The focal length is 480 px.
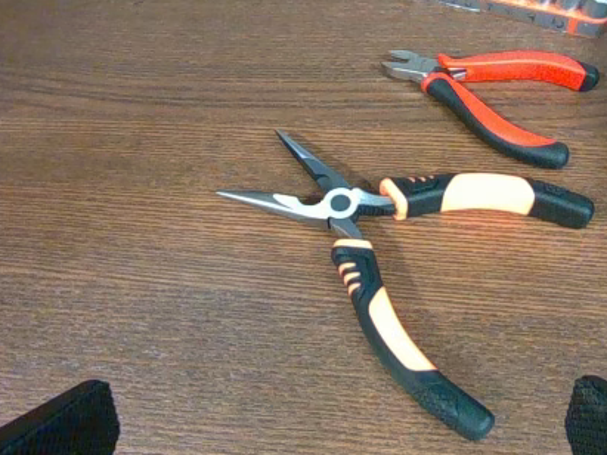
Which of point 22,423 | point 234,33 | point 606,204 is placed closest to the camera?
point 22,423

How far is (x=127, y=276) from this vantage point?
22.7 centimetres

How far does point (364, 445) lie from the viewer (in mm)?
175

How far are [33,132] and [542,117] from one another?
0.915ft

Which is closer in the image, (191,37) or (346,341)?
(346,341)

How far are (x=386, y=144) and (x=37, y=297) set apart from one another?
0.591ft

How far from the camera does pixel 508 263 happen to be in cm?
20.1

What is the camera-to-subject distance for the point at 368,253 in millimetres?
196

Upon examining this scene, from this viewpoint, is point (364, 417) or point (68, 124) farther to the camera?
point (68, 124)

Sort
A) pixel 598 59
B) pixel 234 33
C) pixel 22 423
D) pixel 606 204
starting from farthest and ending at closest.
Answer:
pixel 234 33 → pixel 598 59 → pixel 606 204 → pixel 22 423

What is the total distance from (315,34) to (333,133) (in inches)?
3.17

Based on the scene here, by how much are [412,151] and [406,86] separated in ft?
0.149

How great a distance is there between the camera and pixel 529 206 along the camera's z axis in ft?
0.659

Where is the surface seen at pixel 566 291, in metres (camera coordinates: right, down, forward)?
(0.110, 0.027, 0.191)

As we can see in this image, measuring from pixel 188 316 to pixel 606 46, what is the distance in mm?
264

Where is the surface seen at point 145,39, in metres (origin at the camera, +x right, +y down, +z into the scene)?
(-0.099, -0.119, 0.313)

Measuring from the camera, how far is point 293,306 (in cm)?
20.7

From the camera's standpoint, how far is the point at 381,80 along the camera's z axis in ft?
0.874

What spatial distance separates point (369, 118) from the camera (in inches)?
9.97

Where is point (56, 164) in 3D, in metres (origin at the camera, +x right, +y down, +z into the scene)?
(-0.131, -0.034, 0.269)

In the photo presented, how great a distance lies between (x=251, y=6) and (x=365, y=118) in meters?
0.124

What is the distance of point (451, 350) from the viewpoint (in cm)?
18.7
